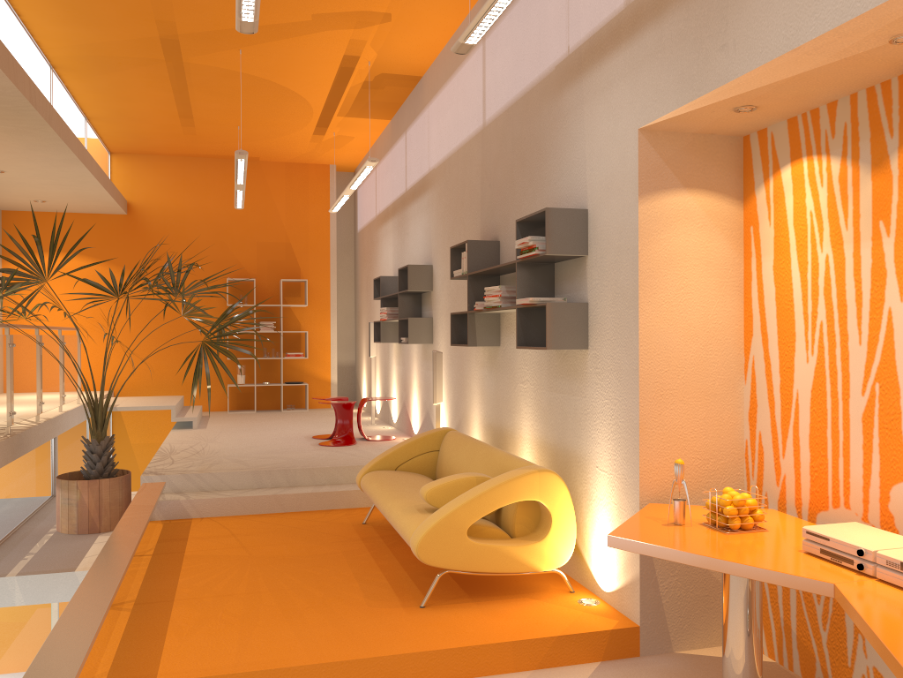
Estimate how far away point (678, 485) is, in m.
3.363
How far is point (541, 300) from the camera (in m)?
4.583
